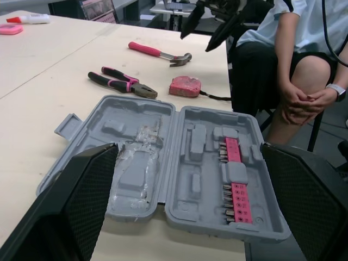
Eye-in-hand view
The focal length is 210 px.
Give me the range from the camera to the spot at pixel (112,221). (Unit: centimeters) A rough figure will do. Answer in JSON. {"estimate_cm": 21}
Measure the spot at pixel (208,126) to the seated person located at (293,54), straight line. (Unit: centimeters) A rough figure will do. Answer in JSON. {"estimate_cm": 79}
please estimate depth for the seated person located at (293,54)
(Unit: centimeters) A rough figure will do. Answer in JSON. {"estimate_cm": 89}
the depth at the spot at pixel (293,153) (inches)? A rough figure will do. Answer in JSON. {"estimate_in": 3}
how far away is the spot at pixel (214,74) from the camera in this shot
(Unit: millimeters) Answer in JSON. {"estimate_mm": 505}
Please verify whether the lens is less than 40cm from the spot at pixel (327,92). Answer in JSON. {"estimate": false}
